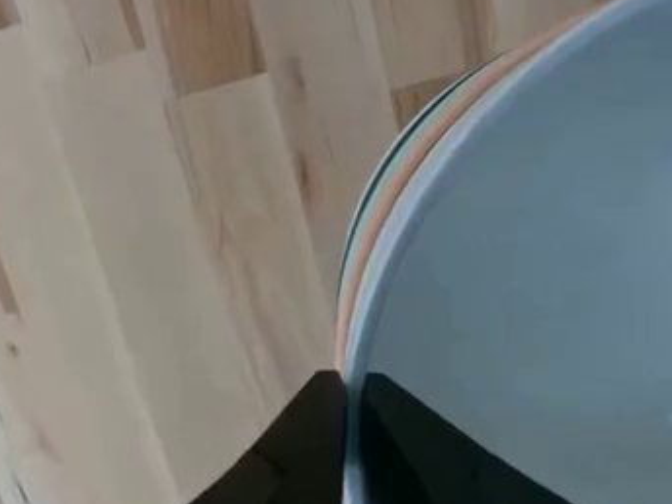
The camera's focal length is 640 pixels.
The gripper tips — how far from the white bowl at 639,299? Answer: 7.5 centimetres, roughly.
